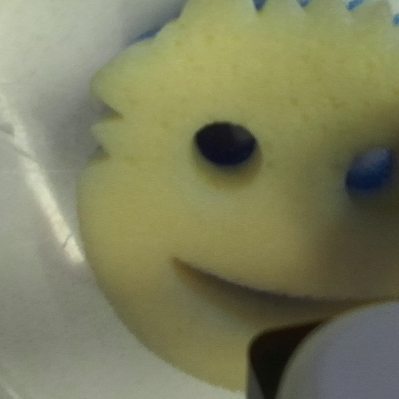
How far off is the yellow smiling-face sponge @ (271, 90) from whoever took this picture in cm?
15.6
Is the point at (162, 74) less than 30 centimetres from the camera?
yes
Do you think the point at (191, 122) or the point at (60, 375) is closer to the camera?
point at (191, 122)
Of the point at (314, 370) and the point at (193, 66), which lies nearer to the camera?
point at (314, 370)
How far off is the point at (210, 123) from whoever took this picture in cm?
15.9
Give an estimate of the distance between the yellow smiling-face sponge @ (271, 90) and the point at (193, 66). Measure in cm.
1.8
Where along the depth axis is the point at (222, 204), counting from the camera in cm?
16.7
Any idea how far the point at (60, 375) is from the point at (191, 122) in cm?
10.7
